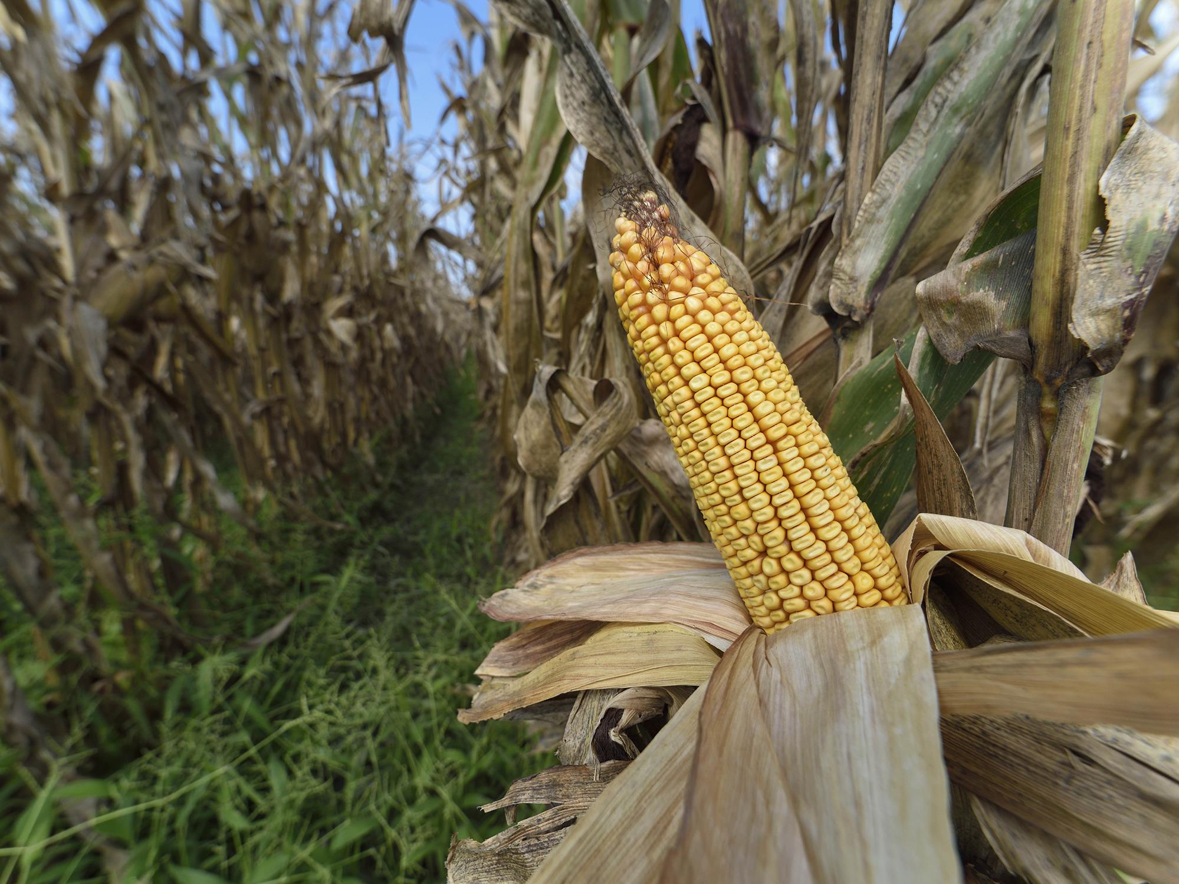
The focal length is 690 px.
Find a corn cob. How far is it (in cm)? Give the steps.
Location: (744, 432)
Edge pixels: (627, 206), (840, 609)
Size in pixels = sqrt((840 - 627)^2 + (609 - 206)^2) = 456 px
Real size: about 17.0 cm
Distance = focal length * real size / size in pixels = 690 * 17.0 / 456 = 25.7 cm
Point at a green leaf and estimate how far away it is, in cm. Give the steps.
Location: (881, 410)
Edge pixels: (853, 478), (940, 353)
Size in pixels = sqrt((940 - 853)^2 + (478 - 353)^2) = 152 px
Real size: about 6.8 cm
Distance = focal length * real size / size in pixels = 690 * 6.8 / 152 = 30.9 cm
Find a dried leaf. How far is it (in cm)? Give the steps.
Location: (631, 589)
Edge pixels: (487, 599), (739, 596)
Size in pixels = sqrt((739 - 487)^2 + (599 - 596)^2) = 252 px
Real size: about 11.5 cm
Distance = focal length * real size / size in pixels = 690 * 11.5 / 252 = 31.5 cm
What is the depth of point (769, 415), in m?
0.252
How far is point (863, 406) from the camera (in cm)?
31.0
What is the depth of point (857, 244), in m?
0.298
